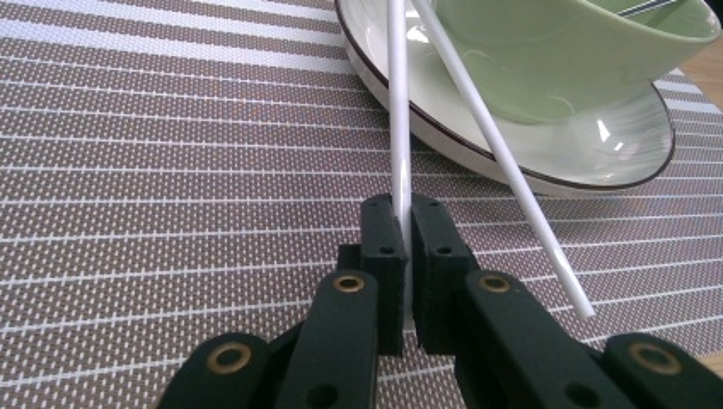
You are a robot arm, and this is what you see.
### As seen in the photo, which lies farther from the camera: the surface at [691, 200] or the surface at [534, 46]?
the surface at [691, 200]

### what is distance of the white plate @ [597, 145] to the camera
19.1 cm

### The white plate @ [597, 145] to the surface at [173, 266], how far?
20.2 cm

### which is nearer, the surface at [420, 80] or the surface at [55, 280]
the surface at [55, 280]

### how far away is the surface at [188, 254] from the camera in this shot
11.4 cm

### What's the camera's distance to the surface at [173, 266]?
11.1 cm

